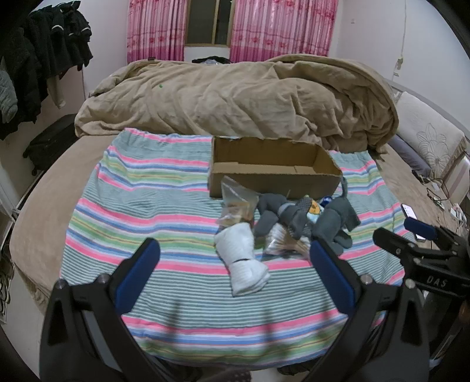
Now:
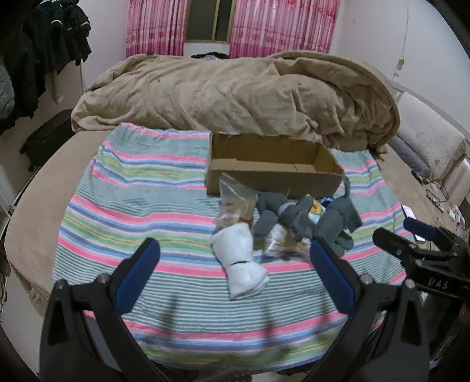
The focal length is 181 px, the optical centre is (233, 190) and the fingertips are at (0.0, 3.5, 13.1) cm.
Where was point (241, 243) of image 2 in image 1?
[243, 242]
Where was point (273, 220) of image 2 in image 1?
[273, 220]
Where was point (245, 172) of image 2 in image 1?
[246, 174]
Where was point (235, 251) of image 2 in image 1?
[237, 249]
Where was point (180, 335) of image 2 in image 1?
[185, 330]
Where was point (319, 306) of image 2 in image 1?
[319, 302]
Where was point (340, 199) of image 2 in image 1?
[337, 199]
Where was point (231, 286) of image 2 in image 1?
[234, 282]
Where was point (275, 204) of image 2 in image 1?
[275, 205]
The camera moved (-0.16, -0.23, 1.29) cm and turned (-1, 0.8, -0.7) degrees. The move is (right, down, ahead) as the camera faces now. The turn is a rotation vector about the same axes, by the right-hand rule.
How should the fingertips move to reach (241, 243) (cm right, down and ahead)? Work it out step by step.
In image 1: (243, 242)
Lens distortion: small
Without the rotation = (243, 242) rotated by (1, -0.8, 0.7) degrees = (240, 239)
Disparity in y = 239 - 243 = -4 px, too small to triangulate
Depth by eye ≈ 21.1 cm
Right of the camera ≈ 1.0 cm
Down from the camera ≈ 6.4 cm
From the fingertips = (right, down, depth) - fingertips = (1.0, 6.4, 21.1) - (0.0, 3.5, 13.1) = (1.0, 2.9, 8.0) cm
Between the fingers? no
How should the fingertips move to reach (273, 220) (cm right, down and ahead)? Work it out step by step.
In image 1: (273, 220)
Lens distortion: small
Without the rotation = (273, 220) rotated by (1, -0.8, 0.7) degrees = (270, 217)
Disparity in x = 270 - 273 = -3 px, too small to triangulate
Depth by eye ≈ 24.9 cm
Right of the camera = (x - centre x) × depth / focal length = (273 - 233) × 24.9 / 181 = 5.5 cm
Down from the camera = (y - centre y) × depth / focal length = (220 - 190) × 24.9 / 181 = 4.1 cm
From the fingertips = (right, down, depth) - fingertips = (5.5, 4.1, 24.9) - (0.0, 3.5, 13.1) = (5.5, 0.6, 11.8) cm
Between the fingers? no
